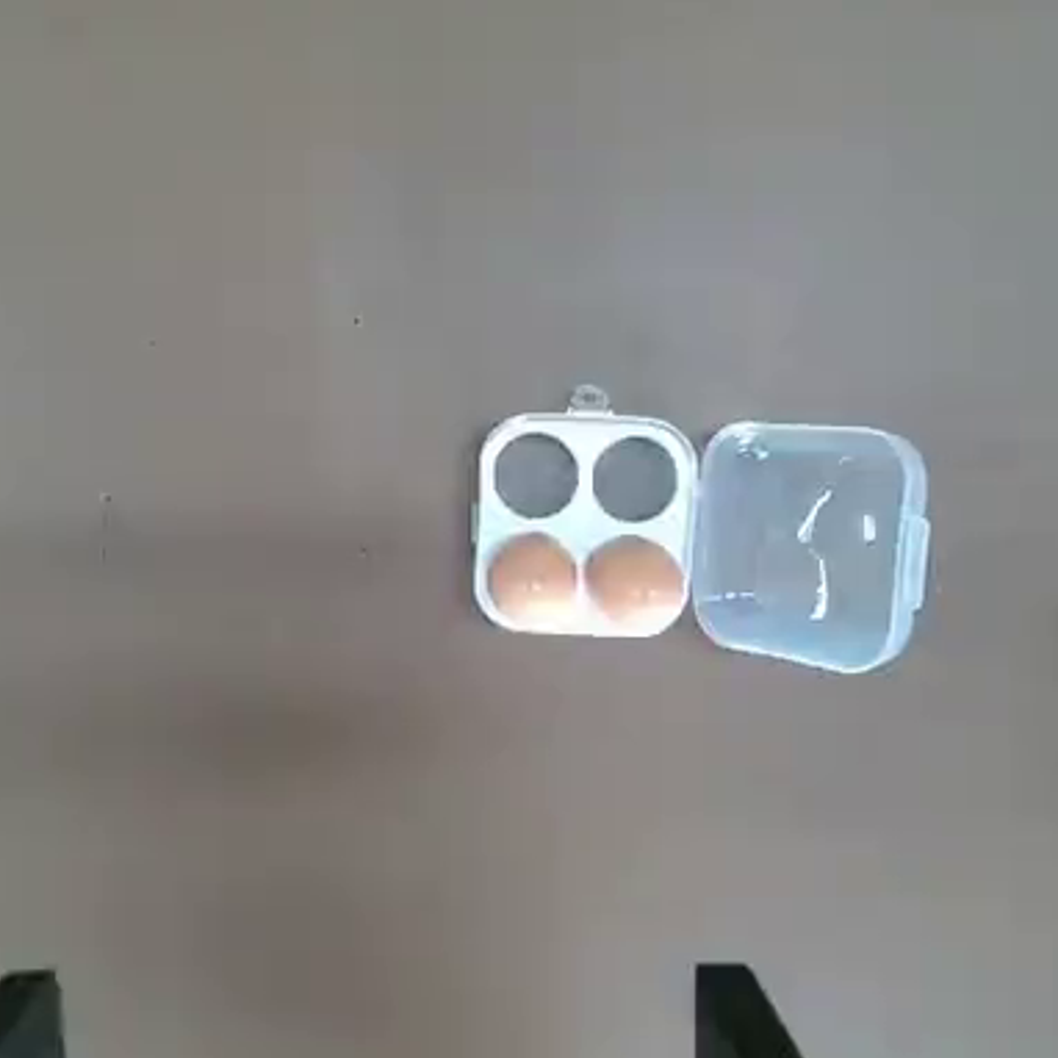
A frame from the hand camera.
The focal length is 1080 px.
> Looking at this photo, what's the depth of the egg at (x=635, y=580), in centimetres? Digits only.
50.6
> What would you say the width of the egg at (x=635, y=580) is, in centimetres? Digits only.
4.3
